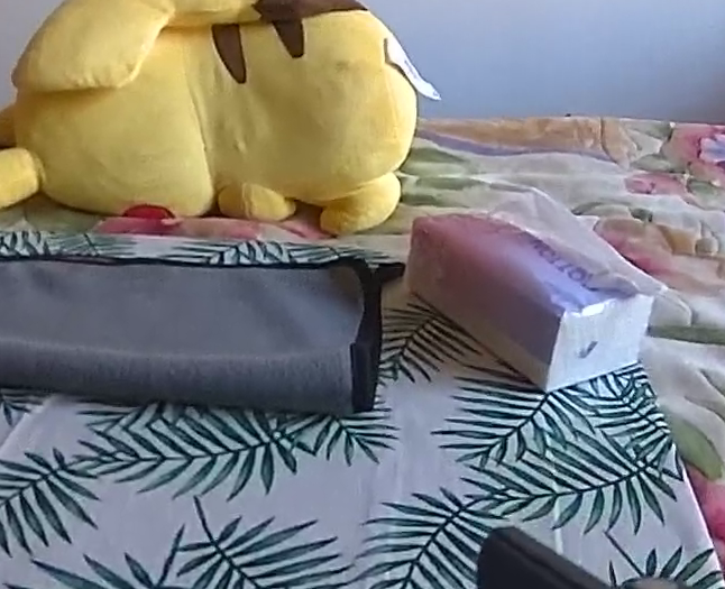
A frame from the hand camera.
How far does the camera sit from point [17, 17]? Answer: ~173.6 centimetres
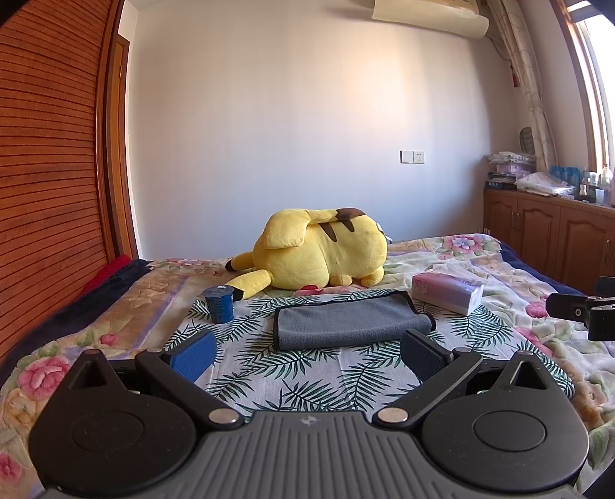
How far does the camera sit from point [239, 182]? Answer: ~173.1 centimetres
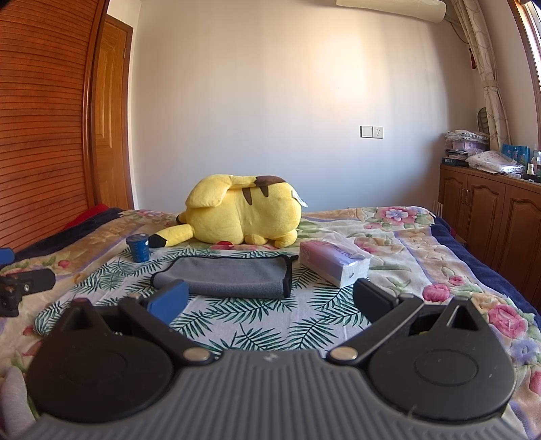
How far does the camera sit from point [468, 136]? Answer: ~122.4 centimetres
